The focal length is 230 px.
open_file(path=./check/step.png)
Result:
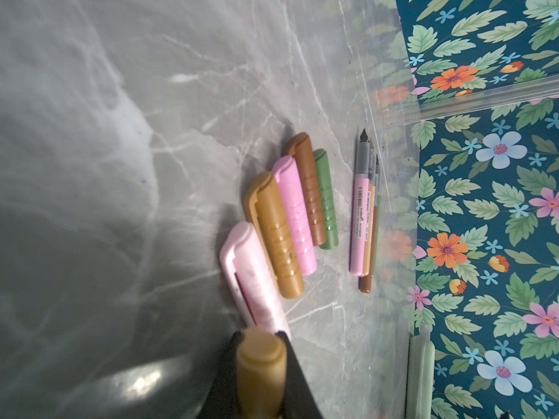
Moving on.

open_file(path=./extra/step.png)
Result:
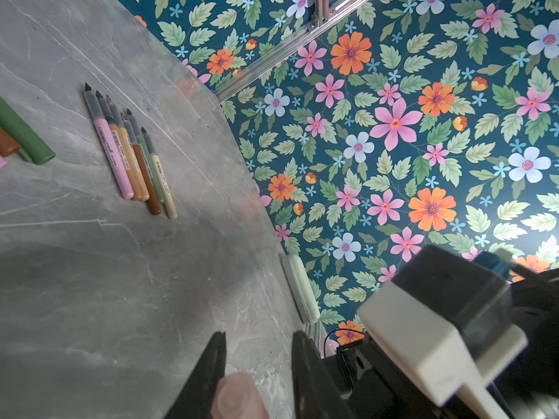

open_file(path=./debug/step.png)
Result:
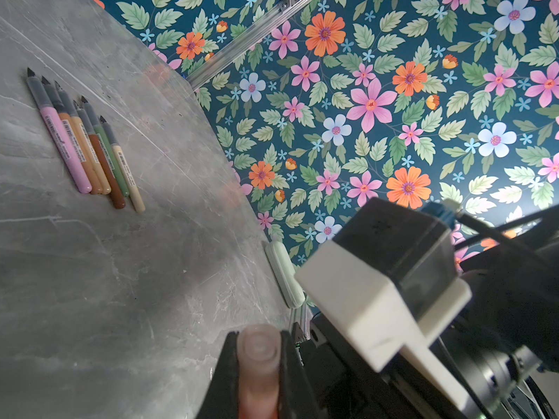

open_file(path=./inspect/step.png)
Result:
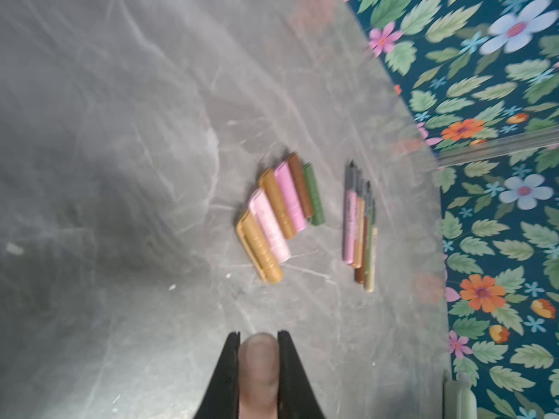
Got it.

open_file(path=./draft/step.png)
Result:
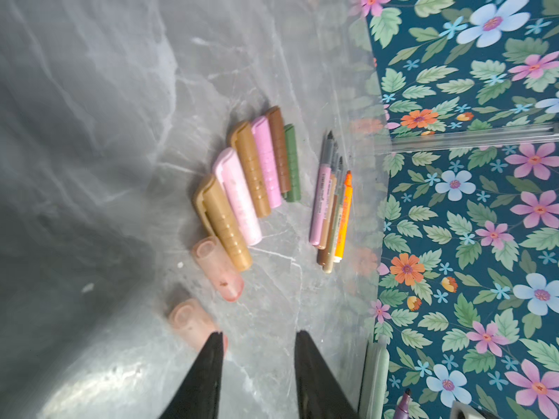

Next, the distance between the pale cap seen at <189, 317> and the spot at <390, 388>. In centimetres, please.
80.2 centimetres

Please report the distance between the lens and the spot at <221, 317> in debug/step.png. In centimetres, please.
32.0 centimetres

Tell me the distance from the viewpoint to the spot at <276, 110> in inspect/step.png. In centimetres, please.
22.0 centimetres

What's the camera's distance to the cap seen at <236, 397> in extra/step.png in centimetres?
6.3 centimetres

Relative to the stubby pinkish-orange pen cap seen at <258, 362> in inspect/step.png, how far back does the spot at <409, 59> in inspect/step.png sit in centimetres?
42.2 centimetres

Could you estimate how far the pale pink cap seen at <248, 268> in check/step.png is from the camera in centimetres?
8.8 centimetres

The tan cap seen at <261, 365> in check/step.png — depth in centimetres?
6.3 centimetres

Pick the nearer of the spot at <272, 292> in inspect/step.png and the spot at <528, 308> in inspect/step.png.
The spot at <272, 292> in inspect/step.png

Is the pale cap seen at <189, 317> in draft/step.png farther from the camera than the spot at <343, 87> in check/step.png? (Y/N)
N

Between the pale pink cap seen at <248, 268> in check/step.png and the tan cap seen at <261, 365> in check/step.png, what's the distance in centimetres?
3.2 centimetres

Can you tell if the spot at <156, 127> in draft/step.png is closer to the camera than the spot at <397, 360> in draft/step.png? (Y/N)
Y

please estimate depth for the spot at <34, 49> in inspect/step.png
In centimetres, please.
9.9 centimetres

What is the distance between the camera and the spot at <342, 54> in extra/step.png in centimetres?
75.3 centimetres

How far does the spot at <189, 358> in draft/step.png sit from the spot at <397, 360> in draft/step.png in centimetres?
76.2 centimetres

